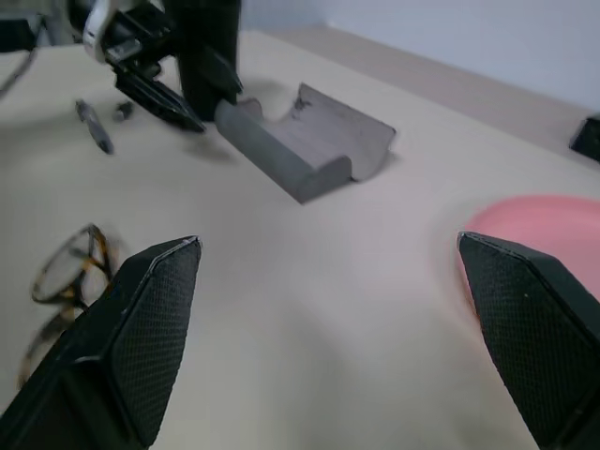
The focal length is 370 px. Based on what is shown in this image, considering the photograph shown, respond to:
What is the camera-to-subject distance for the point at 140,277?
0.230 ft

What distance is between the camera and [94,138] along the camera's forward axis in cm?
37.6

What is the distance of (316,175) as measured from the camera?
0.313 metres

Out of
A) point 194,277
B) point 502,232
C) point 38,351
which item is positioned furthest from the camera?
point 502,232

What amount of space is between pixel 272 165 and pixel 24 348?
0.220m

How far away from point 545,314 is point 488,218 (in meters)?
0.247

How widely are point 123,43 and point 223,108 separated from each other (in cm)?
10.4

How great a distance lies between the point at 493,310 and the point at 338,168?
0.830 ft

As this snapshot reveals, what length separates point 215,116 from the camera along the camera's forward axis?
387 mm

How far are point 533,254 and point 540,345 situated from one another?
18 millimetres

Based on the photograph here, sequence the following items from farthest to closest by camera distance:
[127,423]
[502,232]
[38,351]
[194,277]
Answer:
1. [502,232]
2. [38,351]
3. [194,277]
4. [127,423]

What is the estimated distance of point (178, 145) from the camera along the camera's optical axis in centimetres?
37.9

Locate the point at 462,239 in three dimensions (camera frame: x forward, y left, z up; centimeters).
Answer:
(10.1, -4.5, -0.4)

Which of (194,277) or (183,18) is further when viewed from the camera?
(183,18)

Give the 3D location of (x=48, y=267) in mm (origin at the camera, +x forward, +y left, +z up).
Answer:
(241, 163, -28)

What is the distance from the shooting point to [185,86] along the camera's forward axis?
0.392m

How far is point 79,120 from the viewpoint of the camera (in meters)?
0.411

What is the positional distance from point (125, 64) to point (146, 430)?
0.310 meters

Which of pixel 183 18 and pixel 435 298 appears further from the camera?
pixel 183 18

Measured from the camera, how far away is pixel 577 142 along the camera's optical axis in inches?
16.88

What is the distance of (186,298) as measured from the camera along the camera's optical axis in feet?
0.292

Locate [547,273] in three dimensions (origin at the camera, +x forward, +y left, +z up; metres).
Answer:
(0.070, -0.048, -0.009)
